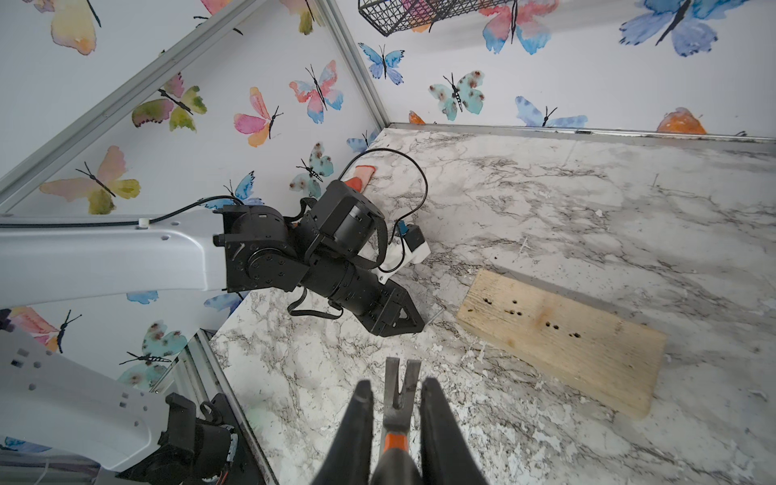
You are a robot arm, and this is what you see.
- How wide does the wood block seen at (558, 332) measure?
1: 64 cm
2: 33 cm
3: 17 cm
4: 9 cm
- 4
